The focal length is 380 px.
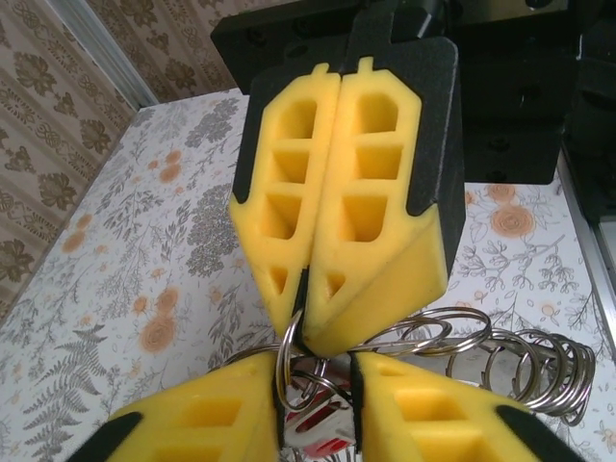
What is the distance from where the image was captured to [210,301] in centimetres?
43.1

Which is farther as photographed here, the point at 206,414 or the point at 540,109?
the point at 540,109

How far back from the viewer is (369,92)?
0.279 ft

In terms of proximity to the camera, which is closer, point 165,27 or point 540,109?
point 540,109

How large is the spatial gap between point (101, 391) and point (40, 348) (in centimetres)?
13.3

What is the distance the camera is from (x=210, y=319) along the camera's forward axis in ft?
1.366

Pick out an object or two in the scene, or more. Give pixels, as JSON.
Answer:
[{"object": "red key", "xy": [322, 438]}]

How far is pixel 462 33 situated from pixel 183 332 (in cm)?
40.2

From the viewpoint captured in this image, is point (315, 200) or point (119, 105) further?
point (119, 105)

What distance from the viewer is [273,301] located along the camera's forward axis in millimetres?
84

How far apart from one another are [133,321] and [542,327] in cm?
43.1

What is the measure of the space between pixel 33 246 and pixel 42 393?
277 millimetres

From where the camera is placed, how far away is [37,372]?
0.447 meters

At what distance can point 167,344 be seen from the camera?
1.359 feet

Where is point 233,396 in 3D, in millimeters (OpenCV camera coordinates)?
(-15, 31, 70)

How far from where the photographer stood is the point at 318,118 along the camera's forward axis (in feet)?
0.291

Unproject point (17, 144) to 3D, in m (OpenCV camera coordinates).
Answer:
(-0.466, -0.138, 0.589)

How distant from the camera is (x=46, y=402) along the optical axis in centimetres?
41.7
